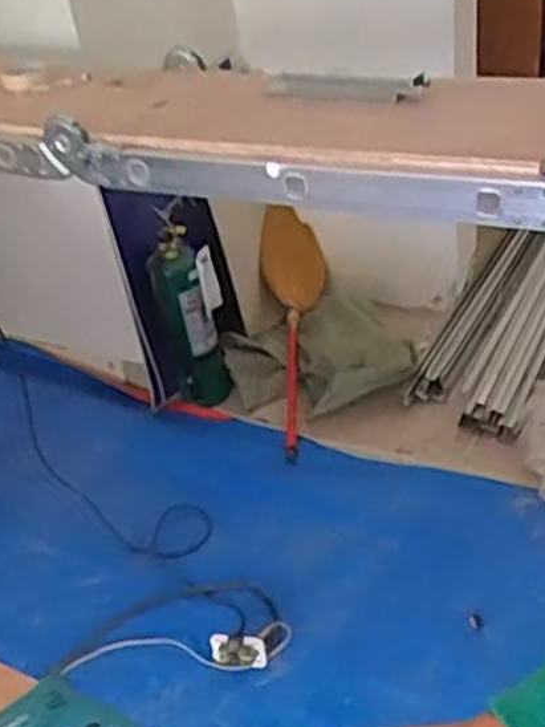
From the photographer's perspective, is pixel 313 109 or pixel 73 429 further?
pixel 73 429

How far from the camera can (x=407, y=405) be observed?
7.885ft

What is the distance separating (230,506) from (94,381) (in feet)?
2.50

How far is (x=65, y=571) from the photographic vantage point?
2.03 meters

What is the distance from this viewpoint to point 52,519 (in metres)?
2.18

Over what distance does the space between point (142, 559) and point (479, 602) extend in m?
0.77

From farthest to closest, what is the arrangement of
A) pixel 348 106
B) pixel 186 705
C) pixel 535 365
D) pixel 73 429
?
1. pixel 535 365
2. pixel 73 429
3. pixel 186 705
4. pixel 348 106

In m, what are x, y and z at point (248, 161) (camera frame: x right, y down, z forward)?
(-0.034, -0.287, 1.350)

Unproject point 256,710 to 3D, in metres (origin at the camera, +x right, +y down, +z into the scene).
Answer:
(-0.031, 0.677, 1.687)

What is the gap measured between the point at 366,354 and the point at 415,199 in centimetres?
115.9

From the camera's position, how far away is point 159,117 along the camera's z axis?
162.2 centimetres

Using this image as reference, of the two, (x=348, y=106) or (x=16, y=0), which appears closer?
(x=348, y=106)

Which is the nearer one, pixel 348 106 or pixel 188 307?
pixel 348 106

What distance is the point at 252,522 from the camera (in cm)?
210.5

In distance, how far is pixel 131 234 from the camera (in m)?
2.27

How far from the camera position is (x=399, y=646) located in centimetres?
178.9

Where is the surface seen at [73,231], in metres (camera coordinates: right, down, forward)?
(-0.494, -0.321, 2.313)

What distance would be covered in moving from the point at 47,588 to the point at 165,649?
14.00 inches

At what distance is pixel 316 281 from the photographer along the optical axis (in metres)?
2.83

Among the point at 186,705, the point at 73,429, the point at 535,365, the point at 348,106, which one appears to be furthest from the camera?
the point at 535,365

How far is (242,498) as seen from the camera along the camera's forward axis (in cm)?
218.4

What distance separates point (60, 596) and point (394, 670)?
0.76m

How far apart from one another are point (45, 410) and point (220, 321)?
21.66 inches
